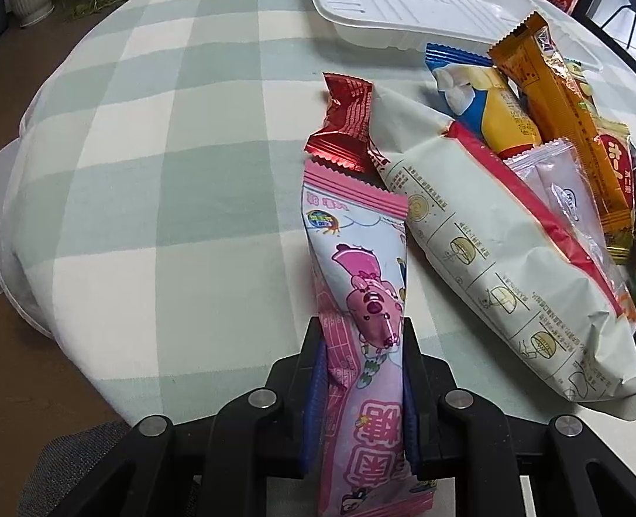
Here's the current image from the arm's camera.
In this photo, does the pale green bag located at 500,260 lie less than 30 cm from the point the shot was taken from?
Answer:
Yes
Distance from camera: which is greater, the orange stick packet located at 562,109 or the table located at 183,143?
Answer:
Farther: the table
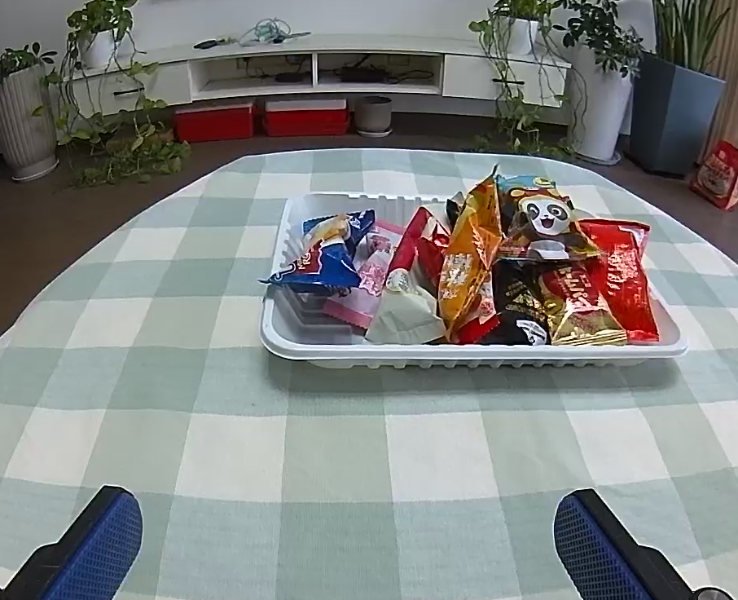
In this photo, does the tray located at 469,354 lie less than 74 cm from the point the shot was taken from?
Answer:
Yes
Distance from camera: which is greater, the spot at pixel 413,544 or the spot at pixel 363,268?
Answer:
Farther: the spot at pixel 363,268
